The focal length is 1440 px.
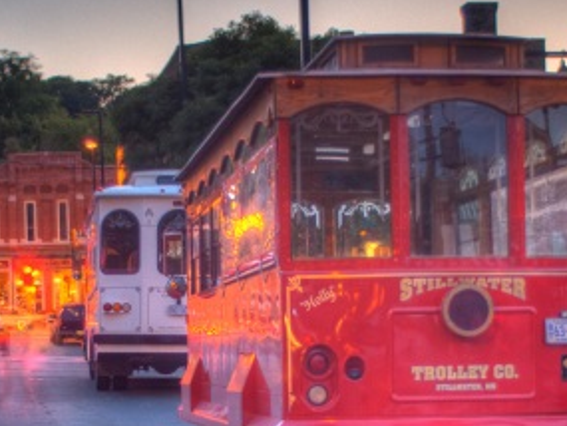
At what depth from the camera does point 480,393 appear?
9.81m

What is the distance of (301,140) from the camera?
9.89 metres

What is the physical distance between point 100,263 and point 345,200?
14531 mm

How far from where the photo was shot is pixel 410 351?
32.1 feet

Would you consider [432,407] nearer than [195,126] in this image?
Yes

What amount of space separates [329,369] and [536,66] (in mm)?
2971

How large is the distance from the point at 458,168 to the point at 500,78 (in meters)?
0.69

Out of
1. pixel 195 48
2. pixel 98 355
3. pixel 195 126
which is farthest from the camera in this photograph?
pixel 195 48

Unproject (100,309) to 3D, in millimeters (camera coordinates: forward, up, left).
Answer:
(24300, -1636, 3103)

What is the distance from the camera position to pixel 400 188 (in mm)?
9932

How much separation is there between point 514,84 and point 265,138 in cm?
179

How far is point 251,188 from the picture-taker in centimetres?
1090

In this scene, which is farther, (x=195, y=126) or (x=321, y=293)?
(x=195, y=126)

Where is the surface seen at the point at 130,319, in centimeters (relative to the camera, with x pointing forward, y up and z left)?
(2416, -179, 258)

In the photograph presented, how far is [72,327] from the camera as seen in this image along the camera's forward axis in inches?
2015

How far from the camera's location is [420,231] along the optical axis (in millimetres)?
9903

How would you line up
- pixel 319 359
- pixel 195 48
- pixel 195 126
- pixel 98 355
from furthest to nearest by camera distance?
1. pixel 195 48
2. pixel 195 126
3. pixel 98 355
4. pixel 319 359

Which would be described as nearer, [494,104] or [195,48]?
[494,104]

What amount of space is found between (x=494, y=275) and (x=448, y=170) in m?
0.81

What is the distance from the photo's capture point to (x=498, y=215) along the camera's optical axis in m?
10.0

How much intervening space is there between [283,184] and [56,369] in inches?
966

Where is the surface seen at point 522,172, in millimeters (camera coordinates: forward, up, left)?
(10164, 286, -1682)

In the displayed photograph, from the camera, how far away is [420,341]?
9790 mm
